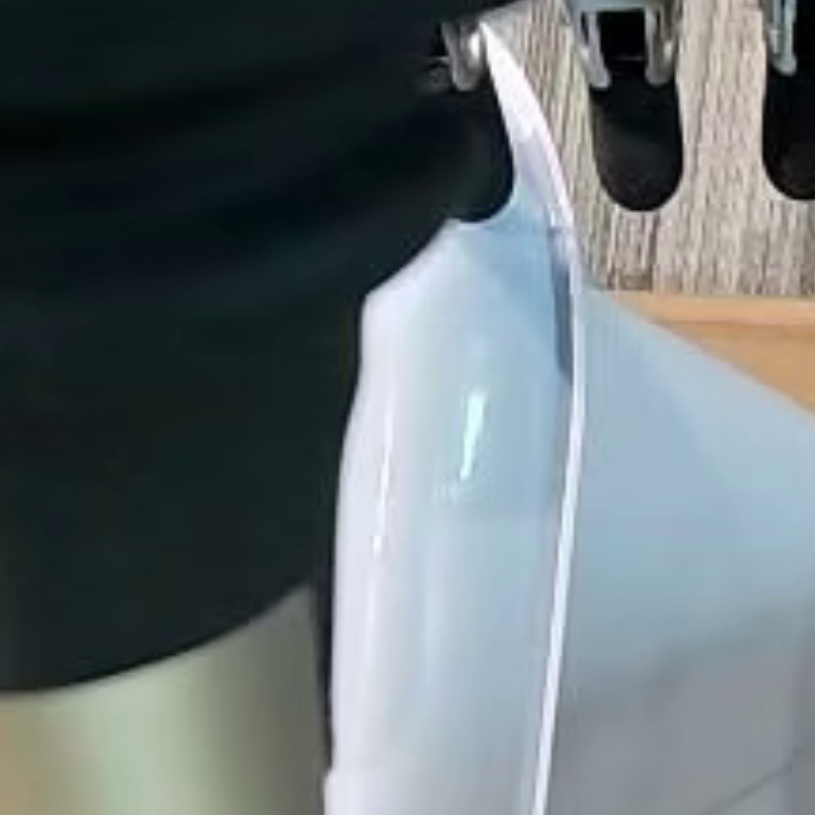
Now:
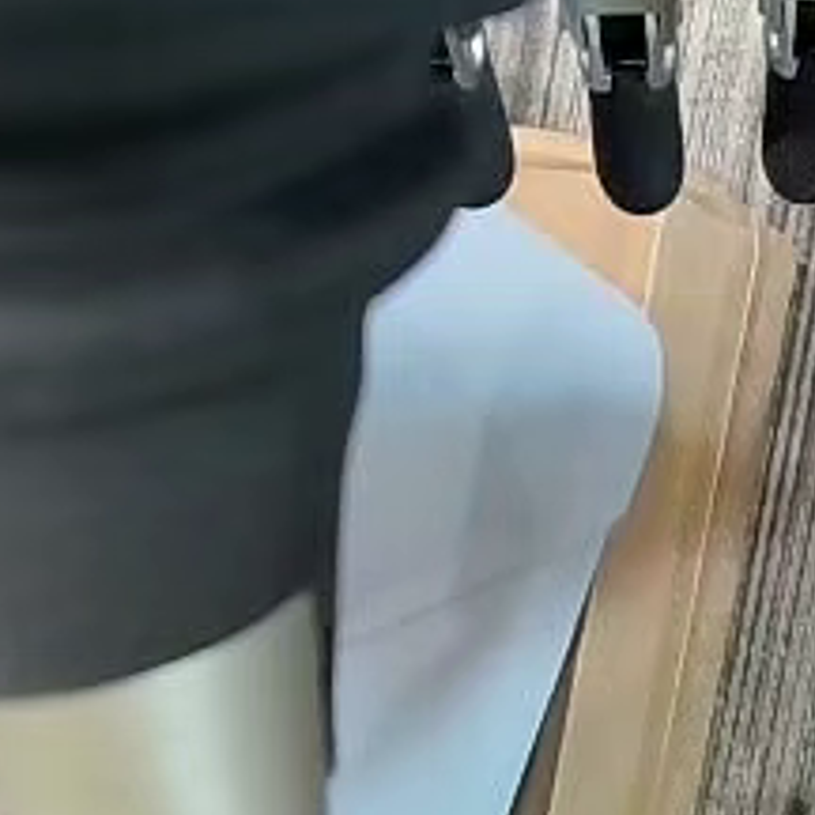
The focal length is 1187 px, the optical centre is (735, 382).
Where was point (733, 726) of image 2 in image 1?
out of view
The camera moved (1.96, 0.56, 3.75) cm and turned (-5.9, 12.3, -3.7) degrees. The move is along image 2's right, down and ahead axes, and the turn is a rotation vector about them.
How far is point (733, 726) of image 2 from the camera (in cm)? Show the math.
Same point in image 1: out of view, so can't triangulate
Depth by eye ≈ 56.5 cm
